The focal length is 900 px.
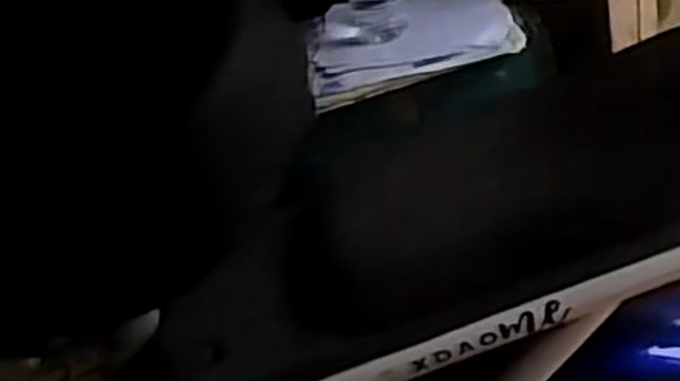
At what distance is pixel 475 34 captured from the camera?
1.007 meters

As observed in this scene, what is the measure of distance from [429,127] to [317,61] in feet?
0.493

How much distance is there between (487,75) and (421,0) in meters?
0.135

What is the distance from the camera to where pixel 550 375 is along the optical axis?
53.1 cm

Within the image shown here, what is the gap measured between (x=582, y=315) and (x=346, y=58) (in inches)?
23.24

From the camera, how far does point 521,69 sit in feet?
3.321

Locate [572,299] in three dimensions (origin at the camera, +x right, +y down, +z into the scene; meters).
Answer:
(0.132, 0.062, 0.505)

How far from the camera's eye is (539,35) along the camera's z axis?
1.014 meters

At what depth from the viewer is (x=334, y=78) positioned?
99.3 centimetres

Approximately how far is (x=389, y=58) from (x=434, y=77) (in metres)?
0.054

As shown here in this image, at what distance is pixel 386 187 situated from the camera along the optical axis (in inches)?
21.91

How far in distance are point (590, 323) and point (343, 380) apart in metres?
0.146

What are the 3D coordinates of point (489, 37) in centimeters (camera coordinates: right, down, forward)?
(16.8, -17.3, 99.8)

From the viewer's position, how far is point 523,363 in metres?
0.536

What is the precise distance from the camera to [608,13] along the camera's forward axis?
1054 millimetres

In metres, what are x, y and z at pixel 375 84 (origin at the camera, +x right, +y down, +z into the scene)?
(0.040, -0.115, 0.977)

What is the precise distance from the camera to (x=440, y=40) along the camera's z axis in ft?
3.338
